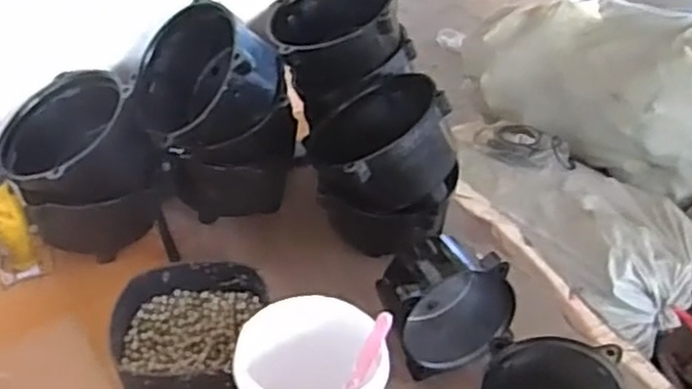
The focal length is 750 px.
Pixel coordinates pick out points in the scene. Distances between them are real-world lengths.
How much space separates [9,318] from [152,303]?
0.13m

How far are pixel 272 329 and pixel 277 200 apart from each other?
11.47 inches

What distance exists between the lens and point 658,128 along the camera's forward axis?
60.43 inches

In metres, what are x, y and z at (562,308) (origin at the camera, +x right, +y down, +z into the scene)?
(0.183, 0.096, 0.631)

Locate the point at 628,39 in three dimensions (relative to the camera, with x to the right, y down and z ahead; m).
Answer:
(0.629, -0.346, 1.670)

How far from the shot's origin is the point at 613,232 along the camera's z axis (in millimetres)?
1386

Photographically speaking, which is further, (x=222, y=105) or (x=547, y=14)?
(x=547, y=14)

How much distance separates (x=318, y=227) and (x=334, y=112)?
125 millimetres

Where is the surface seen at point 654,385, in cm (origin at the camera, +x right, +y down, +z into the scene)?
(23.7, 14.6, 57.3)

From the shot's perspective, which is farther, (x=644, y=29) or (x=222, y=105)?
(x=644, y=29)

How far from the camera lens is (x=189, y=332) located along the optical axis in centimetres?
60.2

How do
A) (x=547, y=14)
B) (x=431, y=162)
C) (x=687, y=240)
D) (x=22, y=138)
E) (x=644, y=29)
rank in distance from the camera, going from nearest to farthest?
(x=431, y=162), (x=22, y=138), (x=687, y=240), (x=644, y=29), (x=547, y=14)

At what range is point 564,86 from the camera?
1729mm

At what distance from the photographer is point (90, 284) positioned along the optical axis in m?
0.67

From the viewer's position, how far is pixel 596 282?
1.33 meters

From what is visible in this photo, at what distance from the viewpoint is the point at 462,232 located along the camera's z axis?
740 millimetres

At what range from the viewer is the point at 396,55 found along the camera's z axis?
0.73m

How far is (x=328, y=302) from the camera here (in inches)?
20.31

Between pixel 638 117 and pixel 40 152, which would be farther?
pixel 638 117

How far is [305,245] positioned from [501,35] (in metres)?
1.28

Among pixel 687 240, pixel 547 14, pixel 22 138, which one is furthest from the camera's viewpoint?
pixel 547 14

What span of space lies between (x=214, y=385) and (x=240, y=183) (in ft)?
0.82

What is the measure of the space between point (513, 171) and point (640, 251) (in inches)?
14.80
